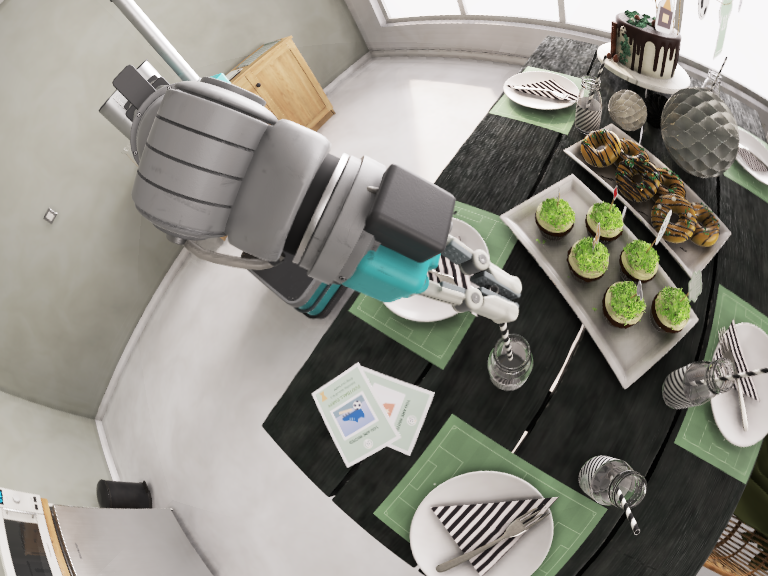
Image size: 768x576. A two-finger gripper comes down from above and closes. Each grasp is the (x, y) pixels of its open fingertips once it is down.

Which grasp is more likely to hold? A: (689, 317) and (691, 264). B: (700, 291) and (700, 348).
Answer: A

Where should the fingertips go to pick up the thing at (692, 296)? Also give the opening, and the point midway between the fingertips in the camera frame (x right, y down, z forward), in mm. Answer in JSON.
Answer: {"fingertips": [[683, 313], [696, 268]], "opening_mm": 79, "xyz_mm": [410, 3, 276]}

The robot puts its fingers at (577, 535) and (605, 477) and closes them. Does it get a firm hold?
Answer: No

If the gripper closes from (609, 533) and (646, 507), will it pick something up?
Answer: Yes

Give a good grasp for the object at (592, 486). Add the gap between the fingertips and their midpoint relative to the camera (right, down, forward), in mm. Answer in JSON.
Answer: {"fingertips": [[619, 448], [643, 507]], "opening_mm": 88, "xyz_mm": [282, 216, 229]}

